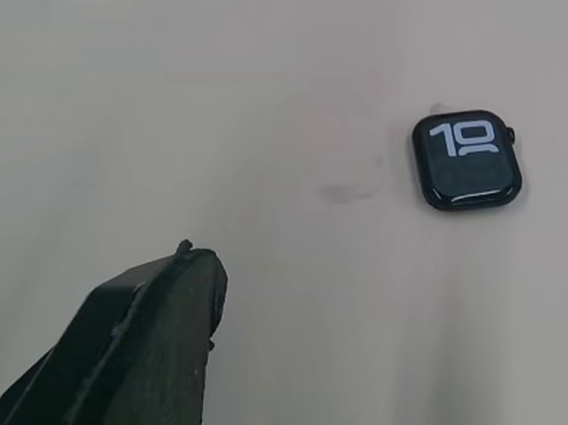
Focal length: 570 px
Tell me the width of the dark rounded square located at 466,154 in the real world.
3.4 cm.
